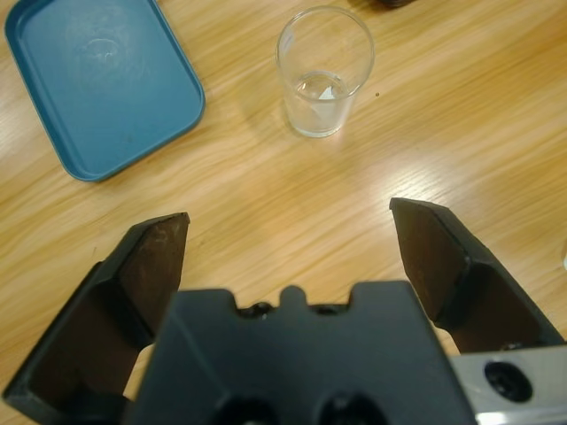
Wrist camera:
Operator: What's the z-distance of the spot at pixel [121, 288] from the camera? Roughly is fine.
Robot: It's 3 in away.
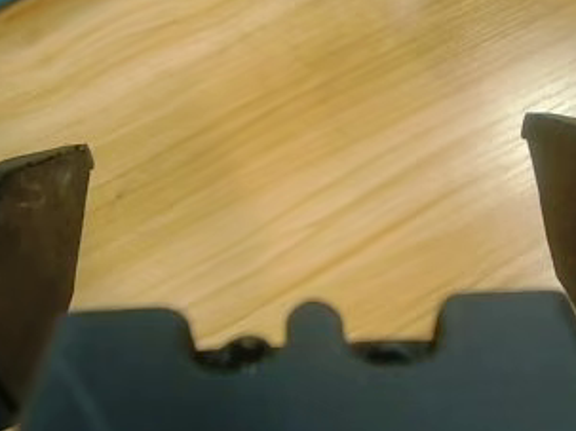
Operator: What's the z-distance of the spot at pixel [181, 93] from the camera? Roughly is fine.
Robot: It's 11 in away.
